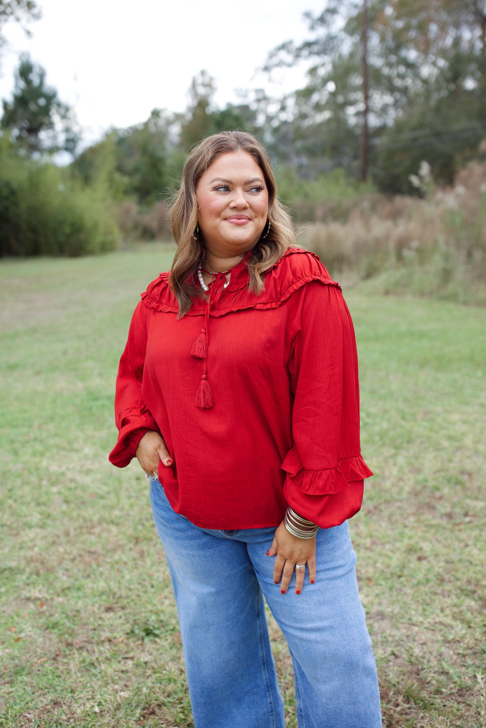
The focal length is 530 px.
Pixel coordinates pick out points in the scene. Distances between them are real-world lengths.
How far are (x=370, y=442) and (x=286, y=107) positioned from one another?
35480mm

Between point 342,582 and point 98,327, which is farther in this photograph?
point 98,327

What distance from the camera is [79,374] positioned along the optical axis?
5.65 metres

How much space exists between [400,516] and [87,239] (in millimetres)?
21048

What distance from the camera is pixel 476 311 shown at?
7.53 m

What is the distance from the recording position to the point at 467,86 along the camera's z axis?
83.8ft

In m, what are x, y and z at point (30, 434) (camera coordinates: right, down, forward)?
(-1.71, 0.56, 4.23)

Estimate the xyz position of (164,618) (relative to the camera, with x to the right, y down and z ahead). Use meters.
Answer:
(-0.35, 1.12, 2.31)

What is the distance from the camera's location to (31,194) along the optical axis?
20.0 m

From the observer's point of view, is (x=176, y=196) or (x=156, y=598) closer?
(x=176, y=196)

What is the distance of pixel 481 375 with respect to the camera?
16.5 feet

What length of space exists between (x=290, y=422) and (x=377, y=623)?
1.42 m

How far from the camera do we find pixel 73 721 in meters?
1.84

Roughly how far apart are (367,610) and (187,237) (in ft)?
5.96

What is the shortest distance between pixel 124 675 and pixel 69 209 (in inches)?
850

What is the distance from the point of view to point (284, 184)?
2147 cm

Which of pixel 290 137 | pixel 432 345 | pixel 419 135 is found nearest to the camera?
pixel 432 345

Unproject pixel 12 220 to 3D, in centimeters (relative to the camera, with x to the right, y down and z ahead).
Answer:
(-876, -546, 2000)

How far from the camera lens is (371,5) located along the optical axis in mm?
29062

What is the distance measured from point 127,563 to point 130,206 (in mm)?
29405

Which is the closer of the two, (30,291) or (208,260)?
(208,260)

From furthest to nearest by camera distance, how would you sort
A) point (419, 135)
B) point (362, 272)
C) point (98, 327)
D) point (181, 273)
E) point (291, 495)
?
1. point (419, 135)
2. point (362, 272)
3. point (98, 327)
4. point (181, 273)
5. point (291, 495)

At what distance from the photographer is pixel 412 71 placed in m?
29.5
